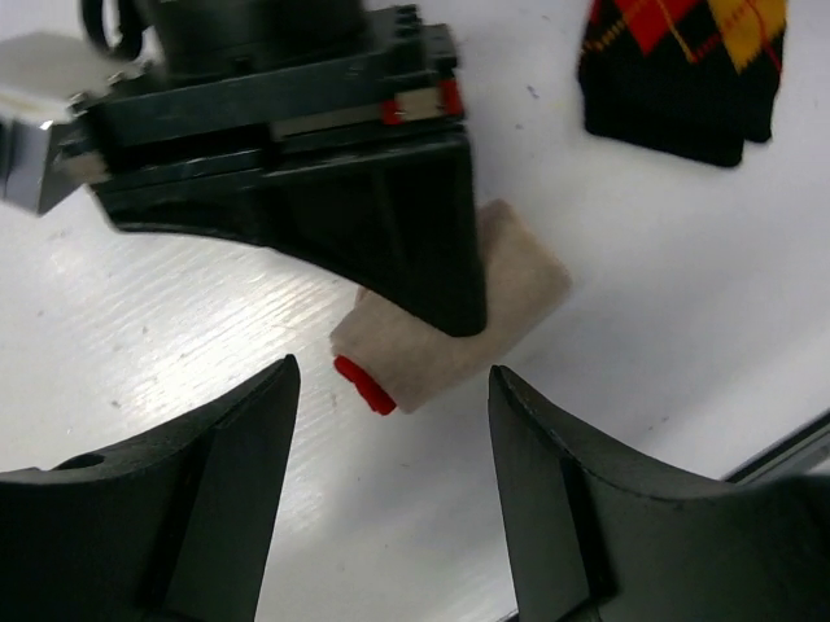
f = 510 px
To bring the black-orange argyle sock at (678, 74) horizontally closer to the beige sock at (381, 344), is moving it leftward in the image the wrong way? no
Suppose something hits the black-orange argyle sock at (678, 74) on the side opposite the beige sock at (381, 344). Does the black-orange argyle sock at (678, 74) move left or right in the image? left
